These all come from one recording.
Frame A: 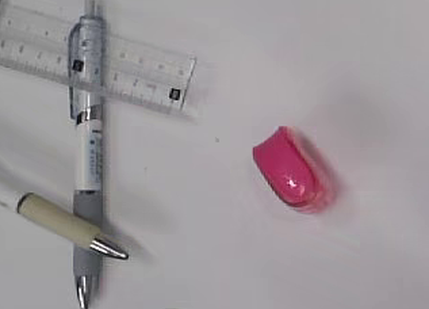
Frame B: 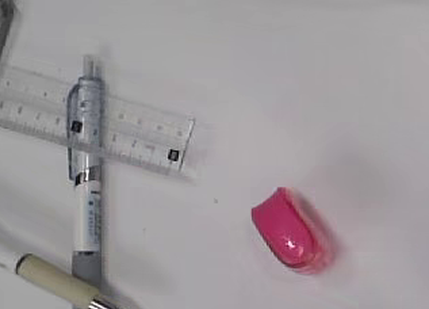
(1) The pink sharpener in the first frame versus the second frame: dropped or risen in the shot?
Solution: risen
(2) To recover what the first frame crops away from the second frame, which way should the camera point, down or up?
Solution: up
